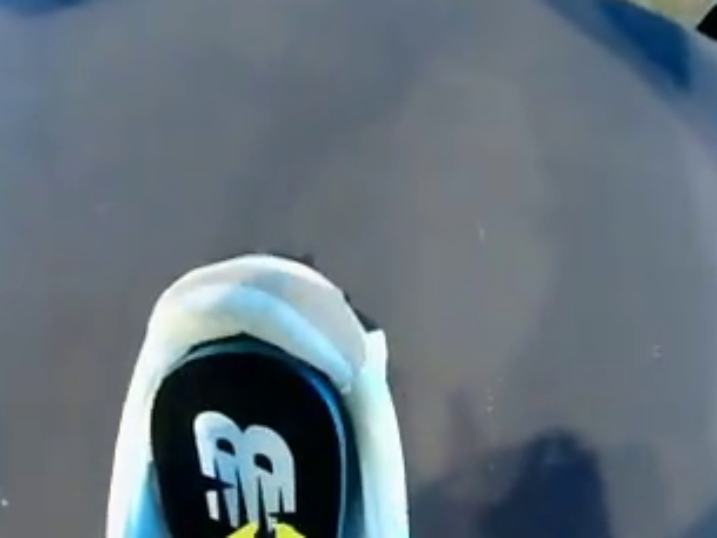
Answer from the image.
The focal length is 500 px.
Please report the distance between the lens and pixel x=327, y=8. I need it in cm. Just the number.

28.7

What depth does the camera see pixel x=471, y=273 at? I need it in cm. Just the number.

23.9

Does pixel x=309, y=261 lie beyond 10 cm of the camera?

Yes.

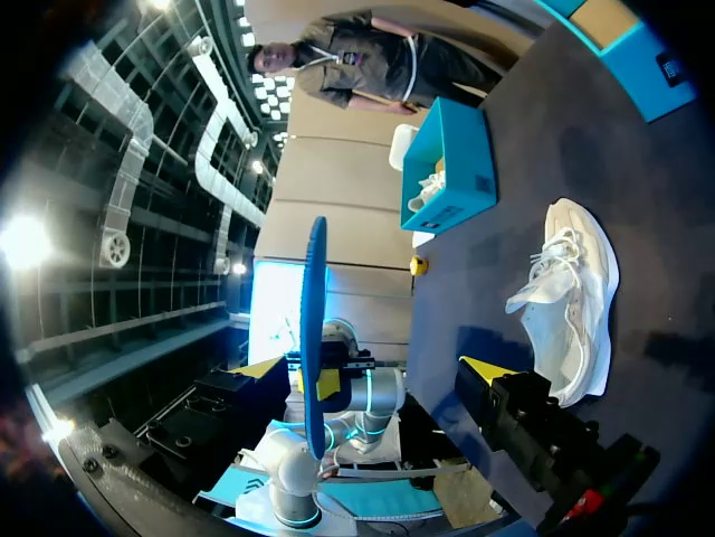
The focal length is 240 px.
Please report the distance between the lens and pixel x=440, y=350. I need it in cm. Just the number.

71.8

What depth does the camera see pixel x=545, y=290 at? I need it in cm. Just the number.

18.9

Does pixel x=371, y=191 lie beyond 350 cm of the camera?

No.

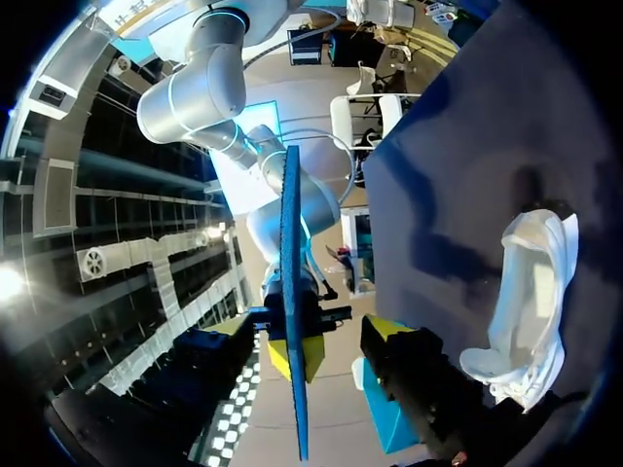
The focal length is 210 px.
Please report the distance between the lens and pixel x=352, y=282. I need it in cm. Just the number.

172.1

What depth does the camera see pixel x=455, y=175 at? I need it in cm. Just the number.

31.0

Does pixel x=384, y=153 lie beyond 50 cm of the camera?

Yes.

